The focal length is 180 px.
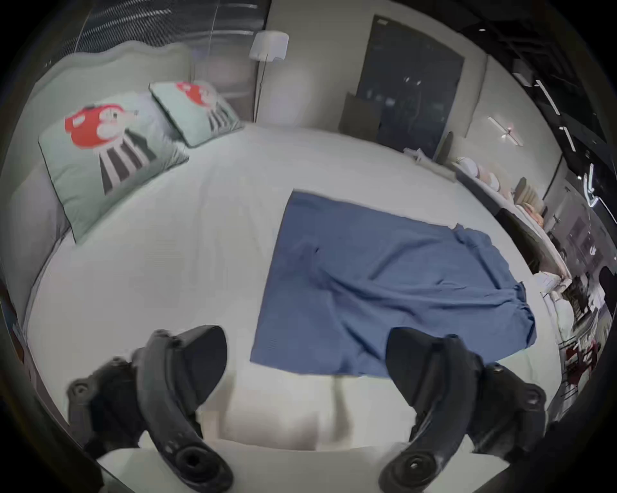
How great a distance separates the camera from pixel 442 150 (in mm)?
2119

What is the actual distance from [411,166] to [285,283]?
2.966ft

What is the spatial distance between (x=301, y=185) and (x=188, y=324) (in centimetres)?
35.2

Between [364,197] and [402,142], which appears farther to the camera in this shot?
[402,142]

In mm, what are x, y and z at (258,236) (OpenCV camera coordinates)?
(-78, -15, 273)

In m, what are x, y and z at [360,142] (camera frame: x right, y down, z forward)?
(0.298, -0.609, 0.934)

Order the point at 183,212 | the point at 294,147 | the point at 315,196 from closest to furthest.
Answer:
1. the point at 183,212
2. the point at 315,196
3. the point at 294,147

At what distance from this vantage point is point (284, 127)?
2.991 ft

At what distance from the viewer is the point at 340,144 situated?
2.576 ft

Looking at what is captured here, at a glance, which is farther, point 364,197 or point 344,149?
point 344,149

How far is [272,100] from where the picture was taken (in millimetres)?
1911

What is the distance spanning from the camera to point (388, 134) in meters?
2.202

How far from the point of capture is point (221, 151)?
53.0 cm

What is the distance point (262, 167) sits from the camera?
1.486ft

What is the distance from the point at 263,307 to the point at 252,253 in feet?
0.276

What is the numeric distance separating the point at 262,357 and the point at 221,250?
6.17 inches

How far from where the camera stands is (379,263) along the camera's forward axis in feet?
0.869

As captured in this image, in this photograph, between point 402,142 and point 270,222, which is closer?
point 270,222

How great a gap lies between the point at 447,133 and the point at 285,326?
3360 mm

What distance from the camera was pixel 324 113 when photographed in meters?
2.049

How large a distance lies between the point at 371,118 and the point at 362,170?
136.9 cm

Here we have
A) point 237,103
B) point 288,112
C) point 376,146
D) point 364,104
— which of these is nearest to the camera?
point 376,146

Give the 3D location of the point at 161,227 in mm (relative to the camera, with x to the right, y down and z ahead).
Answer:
(-259, -33, 252)
